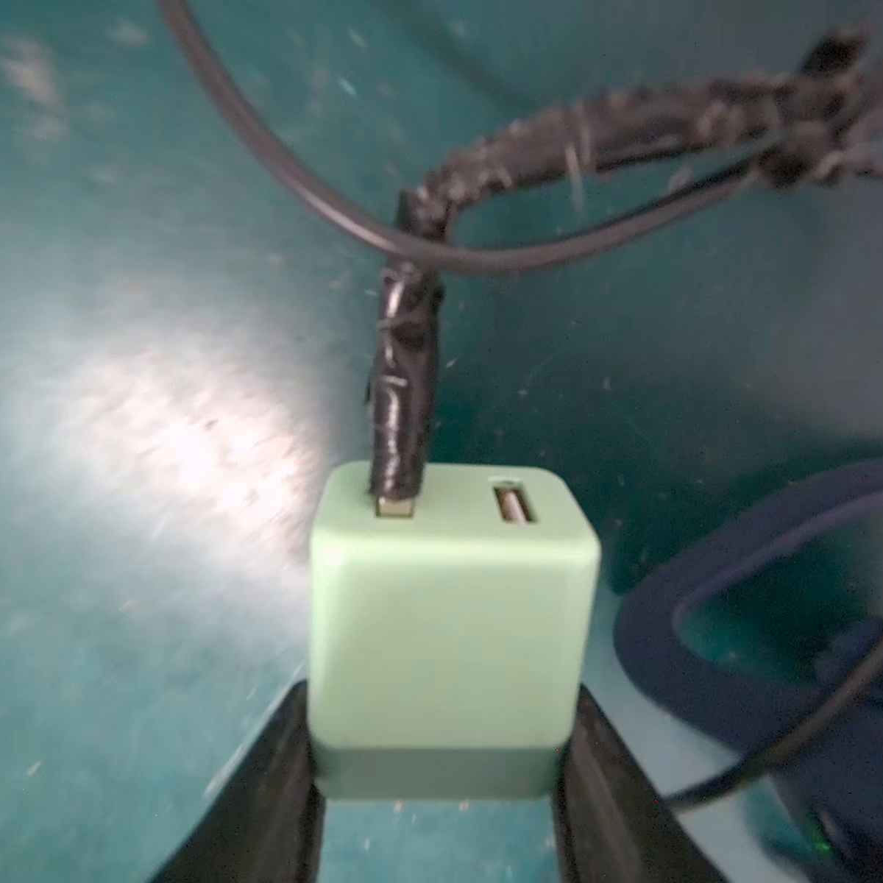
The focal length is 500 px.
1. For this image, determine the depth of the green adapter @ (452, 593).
~6.9cm
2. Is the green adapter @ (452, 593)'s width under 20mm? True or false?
False
